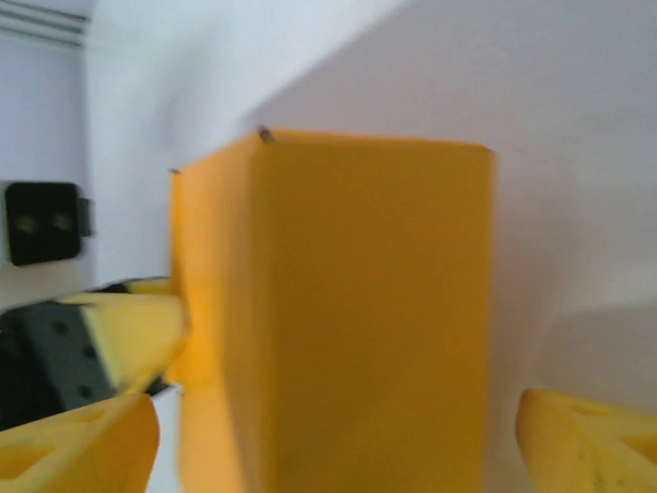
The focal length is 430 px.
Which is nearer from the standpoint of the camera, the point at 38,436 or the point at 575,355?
the point at 38,436

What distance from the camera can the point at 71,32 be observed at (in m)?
0.582

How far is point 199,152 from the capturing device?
260mm

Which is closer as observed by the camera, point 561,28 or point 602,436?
point 602,436

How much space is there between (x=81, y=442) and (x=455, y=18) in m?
0.128

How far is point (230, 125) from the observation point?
0.226 metres

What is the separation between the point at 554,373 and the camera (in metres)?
0.096

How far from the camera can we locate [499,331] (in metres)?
0.107

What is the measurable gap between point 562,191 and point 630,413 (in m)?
0.046

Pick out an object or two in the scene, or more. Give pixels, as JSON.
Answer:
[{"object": "box", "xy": [351, 318]}]

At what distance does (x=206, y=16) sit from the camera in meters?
0.246

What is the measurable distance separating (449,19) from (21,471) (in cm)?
13.9

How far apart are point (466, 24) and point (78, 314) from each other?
0.166 metres

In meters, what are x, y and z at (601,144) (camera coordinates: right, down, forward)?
(0.056, -0.021, 0.087)

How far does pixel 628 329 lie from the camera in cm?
8.4

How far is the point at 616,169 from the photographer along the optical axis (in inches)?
3.36

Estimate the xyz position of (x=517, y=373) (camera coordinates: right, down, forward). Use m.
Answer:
(0.046, 0.031, 0.103)

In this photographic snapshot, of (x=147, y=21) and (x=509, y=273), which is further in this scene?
(x=147, y=21)
